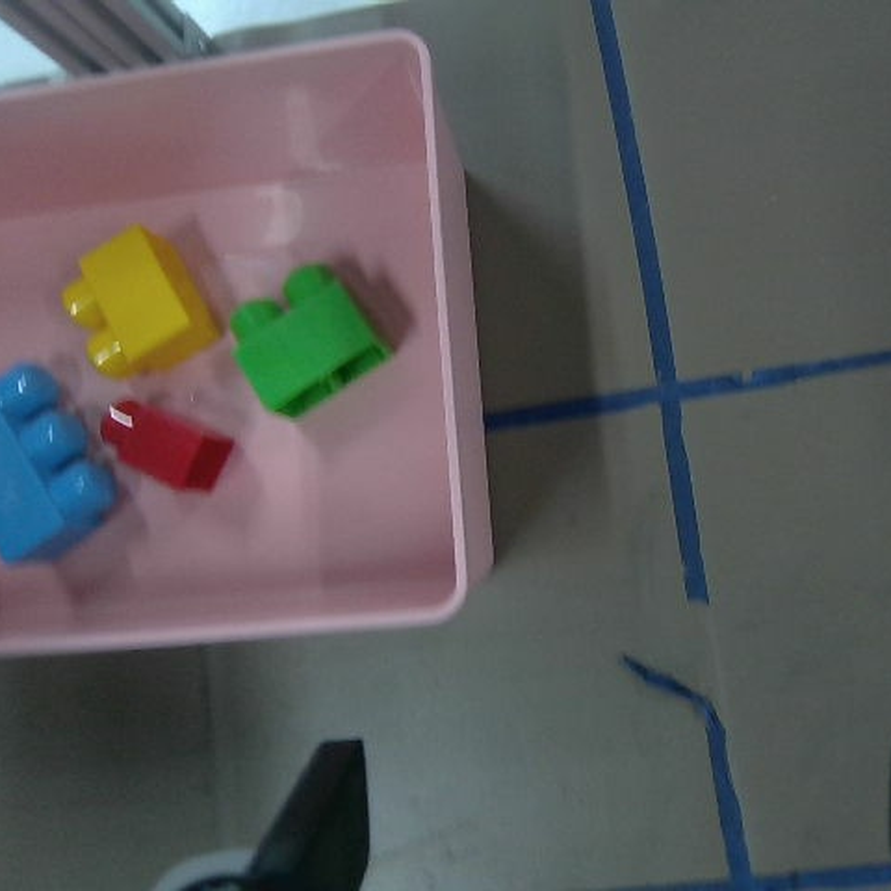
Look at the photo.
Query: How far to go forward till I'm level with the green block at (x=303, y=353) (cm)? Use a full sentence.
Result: Along the tool axis, the green block at (x=303, y=353) sits beyond the tool tip by 26.4 cm.
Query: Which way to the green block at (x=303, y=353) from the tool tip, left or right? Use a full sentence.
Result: Relative to the gripper, the green block at (x=303, y=353) is on the left.
